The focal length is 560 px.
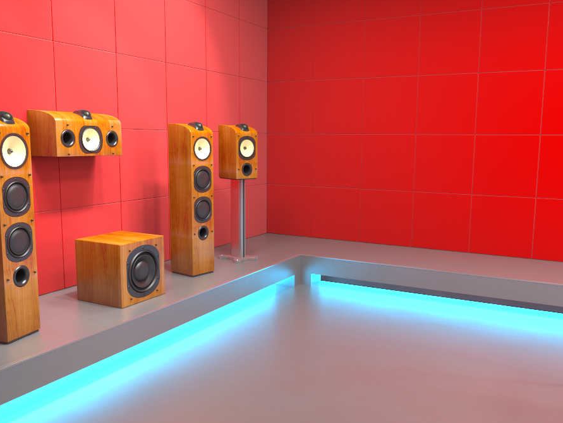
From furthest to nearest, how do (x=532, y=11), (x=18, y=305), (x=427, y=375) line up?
(x=532, y=11)
(x=427, y=375)
(x=18, y=305)

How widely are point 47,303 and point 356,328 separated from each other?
186 cm

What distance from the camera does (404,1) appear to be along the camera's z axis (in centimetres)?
479

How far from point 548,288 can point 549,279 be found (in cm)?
13

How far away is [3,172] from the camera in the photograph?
2509 millimetres

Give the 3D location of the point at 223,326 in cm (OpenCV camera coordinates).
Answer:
(-37, 74, 359)

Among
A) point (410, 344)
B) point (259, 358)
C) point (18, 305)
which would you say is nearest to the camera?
point (18, 305)

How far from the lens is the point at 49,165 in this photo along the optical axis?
3.38 meters

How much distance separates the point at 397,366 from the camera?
296 cm

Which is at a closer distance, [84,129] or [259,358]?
[259,358]

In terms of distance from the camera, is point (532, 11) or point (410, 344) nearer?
point (410, 344)

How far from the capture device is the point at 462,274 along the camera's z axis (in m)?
4.01

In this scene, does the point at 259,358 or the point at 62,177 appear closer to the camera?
the point at 259,358

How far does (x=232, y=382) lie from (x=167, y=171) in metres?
2.04

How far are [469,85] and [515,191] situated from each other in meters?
0.95

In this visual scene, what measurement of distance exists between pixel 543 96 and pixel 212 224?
2.75 metres

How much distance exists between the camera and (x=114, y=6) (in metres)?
3.75

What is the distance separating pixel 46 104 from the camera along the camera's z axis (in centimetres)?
334

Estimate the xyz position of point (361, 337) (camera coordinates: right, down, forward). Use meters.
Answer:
(0.49, 0.77, 3.40)

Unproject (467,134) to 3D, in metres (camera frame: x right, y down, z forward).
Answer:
(1.55, -0.64, 4.66)

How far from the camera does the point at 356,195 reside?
5193mm

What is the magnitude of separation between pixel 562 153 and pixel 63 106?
3624mm

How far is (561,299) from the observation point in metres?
3.71
